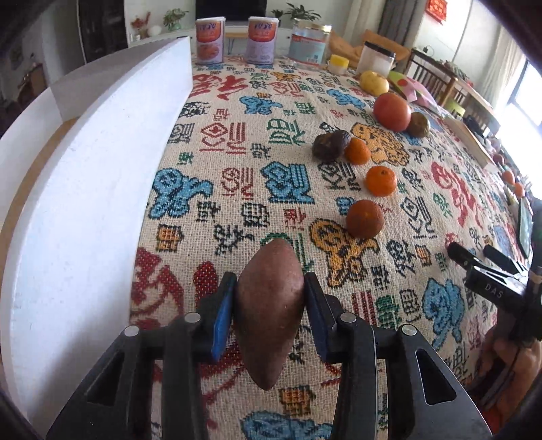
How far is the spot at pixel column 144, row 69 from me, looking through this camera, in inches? 4.4
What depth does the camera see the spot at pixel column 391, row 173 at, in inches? 7.0
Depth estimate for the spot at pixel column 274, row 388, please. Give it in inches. 4.0
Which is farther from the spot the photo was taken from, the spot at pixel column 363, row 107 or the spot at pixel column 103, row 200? spot at pixel column 363, row 107
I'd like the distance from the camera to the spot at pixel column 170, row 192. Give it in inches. 6.7
